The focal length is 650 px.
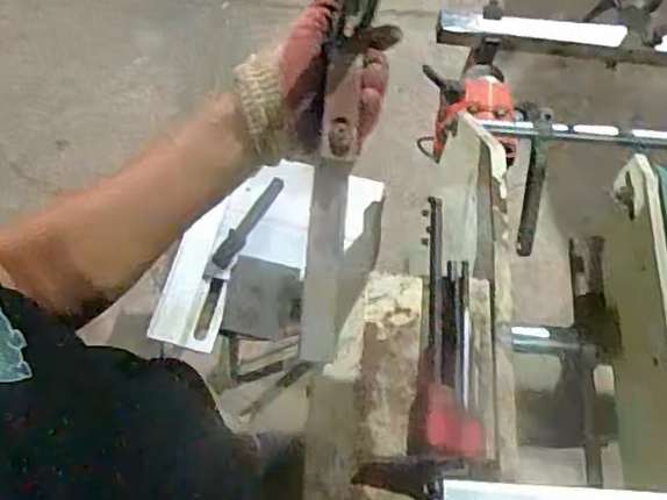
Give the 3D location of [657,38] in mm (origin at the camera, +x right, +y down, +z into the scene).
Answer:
(409, -267, 827)

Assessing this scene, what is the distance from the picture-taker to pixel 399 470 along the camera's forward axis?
0.461m

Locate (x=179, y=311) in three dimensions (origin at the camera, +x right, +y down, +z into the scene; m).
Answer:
(-0.238, 0.094, 1.012)

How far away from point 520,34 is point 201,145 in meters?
0.520

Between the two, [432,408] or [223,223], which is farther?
[223,223]

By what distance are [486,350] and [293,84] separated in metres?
0.250

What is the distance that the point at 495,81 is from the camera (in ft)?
2.757

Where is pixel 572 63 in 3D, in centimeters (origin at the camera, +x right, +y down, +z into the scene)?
(32.1, -25.1, 88.0)

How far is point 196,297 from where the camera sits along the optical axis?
3.353ft

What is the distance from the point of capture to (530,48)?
33.26 inches

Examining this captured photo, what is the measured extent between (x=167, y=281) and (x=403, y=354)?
617mm

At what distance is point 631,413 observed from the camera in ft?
2.778

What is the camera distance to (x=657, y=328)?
86.3 cm

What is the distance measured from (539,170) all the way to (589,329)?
0.195 meters

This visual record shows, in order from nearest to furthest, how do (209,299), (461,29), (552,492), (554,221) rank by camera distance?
(552,492), (461,29), (209,299), (554,221)

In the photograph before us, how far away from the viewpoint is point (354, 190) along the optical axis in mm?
1091

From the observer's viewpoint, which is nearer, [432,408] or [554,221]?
[432,408]

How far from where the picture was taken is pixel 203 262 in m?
1.048

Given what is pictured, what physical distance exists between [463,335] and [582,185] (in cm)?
123.5

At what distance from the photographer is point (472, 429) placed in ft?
1.523

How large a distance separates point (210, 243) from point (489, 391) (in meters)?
0.658

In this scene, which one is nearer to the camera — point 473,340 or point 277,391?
point 473,340

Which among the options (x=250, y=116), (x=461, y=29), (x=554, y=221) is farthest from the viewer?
(x=554, y=221)
